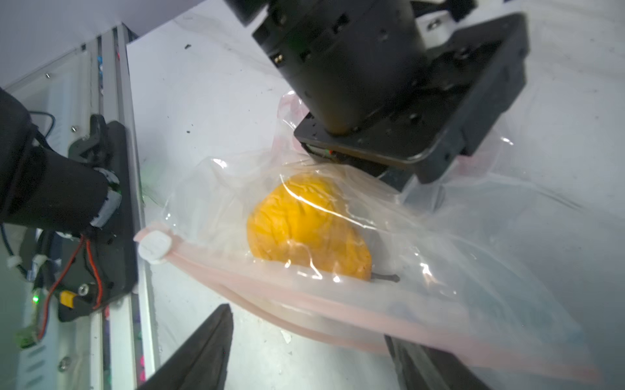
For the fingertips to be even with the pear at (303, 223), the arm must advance 3.8 centimeters.
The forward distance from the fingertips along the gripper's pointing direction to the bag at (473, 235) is 6.9 centimeters.
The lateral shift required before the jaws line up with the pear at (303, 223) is 0.4 centimeters left.
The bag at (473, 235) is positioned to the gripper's right.
